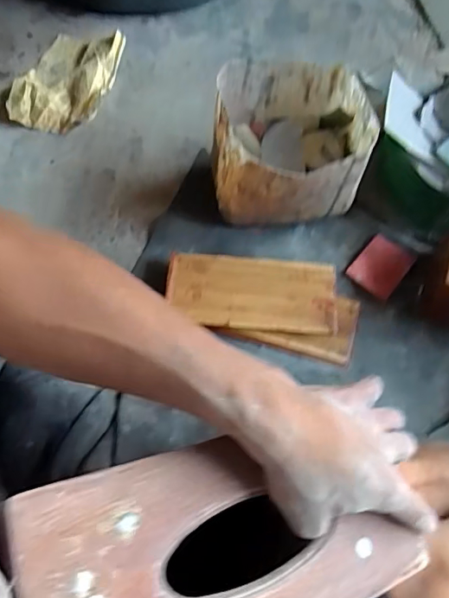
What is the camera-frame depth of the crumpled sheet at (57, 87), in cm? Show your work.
Edge pixels: (121, 31), (24, 127)
Physical size across the view ≈ 26.6 cm
Size in the image = √((121 - 24)² + (127 - 31)²) = 136 px
Focal length ≈ 490 px
Depth = focal length × physical size / size in the image = 490 × 26.6 / 136 = 95.8 cm
